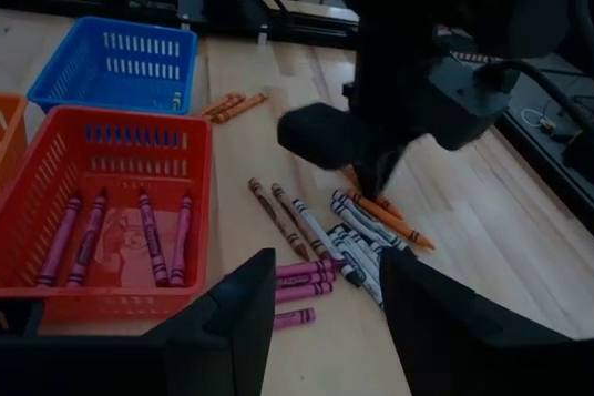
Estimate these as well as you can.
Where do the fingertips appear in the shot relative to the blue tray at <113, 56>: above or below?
Below

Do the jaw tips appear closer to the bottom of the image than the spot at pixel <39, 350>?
No

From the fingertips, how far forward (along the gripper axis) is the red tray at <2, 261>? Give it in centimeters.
7.2 cm

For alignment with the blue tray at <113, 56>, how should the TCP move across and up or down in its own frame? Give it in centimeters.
Left 20.2 cm, then up 6.7 cm

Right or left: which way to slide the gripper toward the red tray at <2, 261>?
Left

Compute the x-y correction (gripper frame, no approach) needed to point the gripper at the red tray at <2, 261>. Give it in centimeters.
Left 16.8 cm, then down 4.2 cm

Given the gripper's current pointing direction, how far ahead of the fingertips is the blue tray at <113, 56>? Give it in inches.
12.1 in

